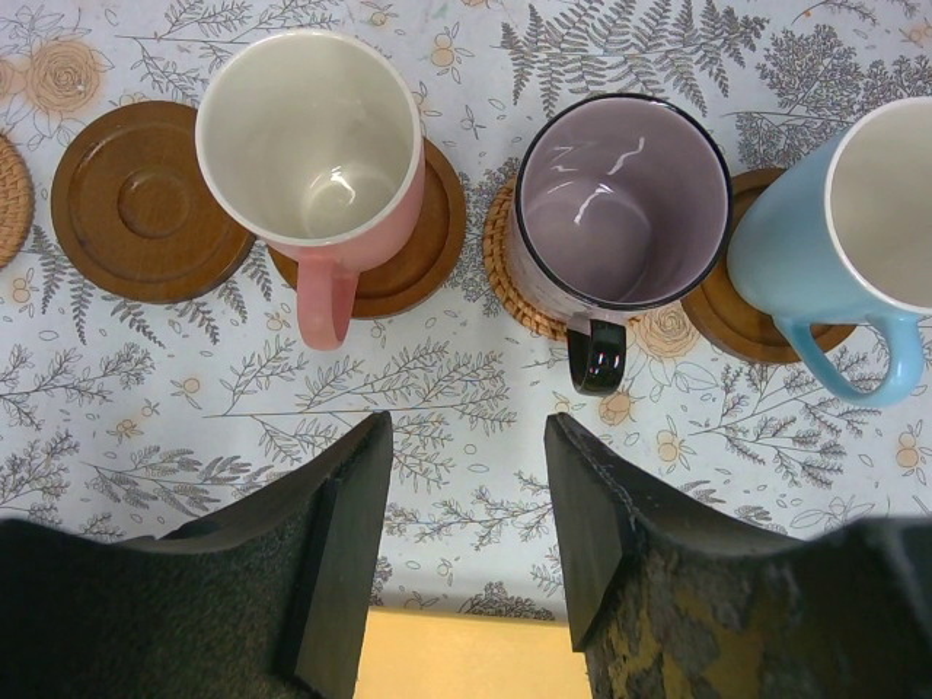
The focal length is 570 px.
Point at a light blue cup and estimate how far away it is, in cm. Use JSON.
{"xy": [833, 243], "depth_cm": 20.9}
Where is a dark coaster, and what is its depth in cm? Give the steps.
Pixel: (143, 229)
Edge pixels: (100, 118), (184, 299)
Apparent span = √((184 - 100)² + (299 - 118)²) = 200 px
Physical span ≈ 11.0 cm
Depth = focal length × physical span / apparent span = 570 × 11.0 / 200 = 31.4 cm
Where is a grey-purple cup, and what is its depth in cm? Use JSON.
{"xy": [622, 192], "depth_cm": 30.2}
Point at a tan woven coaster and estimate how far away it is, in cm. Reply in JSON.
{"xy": [18, 204], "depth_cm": 30.4}
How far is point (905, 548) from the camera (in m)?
0.032
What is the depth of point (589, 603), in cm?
9.8
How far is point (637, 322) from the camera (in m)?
0.318
